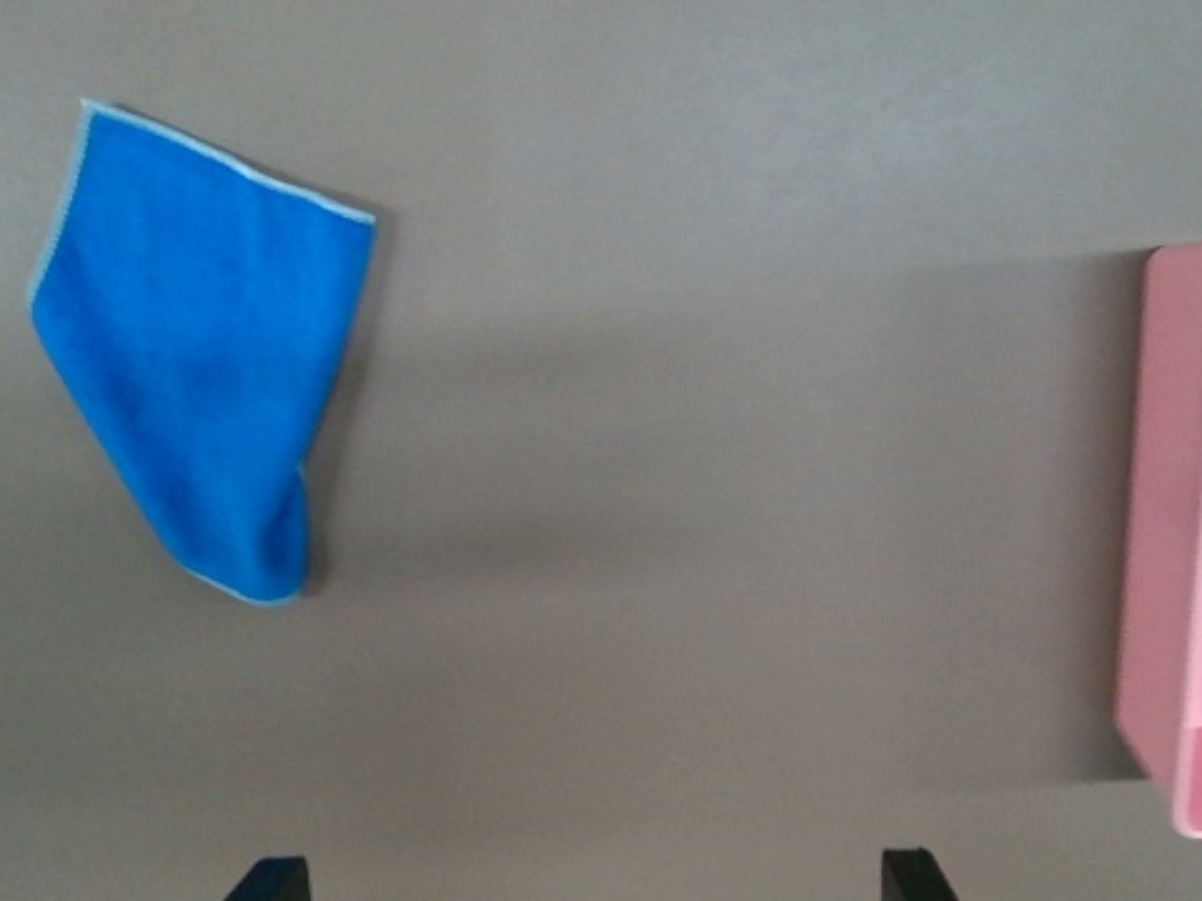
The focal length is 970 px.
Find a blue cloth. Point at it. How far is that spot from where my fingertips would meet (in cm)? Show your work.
Where the fingertips would meet: pixel (600, 867), depth ≈ 16.4 cm
Blue cloth: pixel (194, 291), depth ≈ 55.2 cm
Ahead = object depth − fingertip depth = 55.2 − 16.4 = 38.8 cm
Right of the fingertips ≈ -25.8 cm
Down from the fingertips ≈ -18.8 cm
Total distance = √(ahead² + right² + down²) = √(38.8² + (-25.8)² + (-18.8)²) = 50.2 cm
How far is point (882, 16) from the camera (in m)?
0.51
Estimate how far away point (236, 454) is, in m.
0.56
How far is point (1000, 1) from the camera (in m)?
0.50
